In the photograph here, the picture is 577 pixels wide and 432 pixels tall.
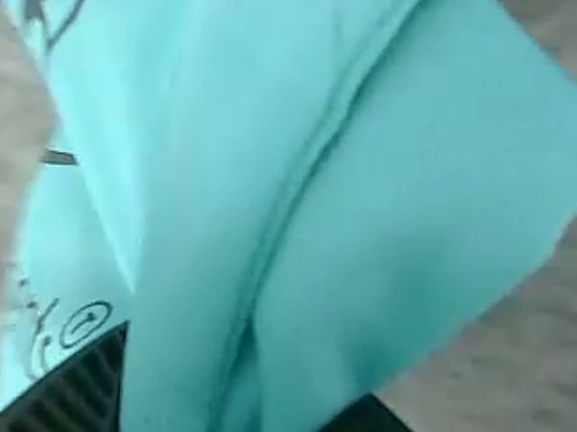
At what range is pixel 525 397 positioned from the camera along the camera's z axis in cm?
25.0

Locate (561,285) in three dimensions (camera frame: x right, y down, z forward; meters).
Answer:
(0.080, 0.021, 0.241)

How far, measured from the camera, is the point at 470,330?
244 millimetres

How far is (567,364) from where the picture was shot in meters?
0.247

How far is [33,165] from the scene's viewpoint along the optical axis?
0.753 feet

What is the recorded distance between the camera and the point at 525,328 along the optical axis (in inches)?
9.62

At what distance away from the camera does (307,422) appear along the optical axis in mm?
105

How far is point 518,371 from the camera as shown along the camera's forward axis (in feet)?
0.814

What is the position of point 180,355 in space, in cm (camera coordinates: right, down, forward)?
(-1.4, 1.8, 10.6)

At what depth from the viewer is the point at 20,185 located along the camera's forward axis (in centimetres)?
23.1

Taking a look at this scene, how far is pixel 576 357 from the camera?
0.247 metres

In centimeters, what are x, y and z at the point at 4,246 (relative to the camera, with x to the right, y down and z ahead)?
(-8.4, 0.9, 23.6)
